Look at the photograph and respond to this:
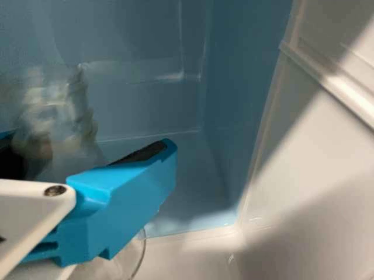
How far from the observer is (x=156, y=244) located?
8.38 inches
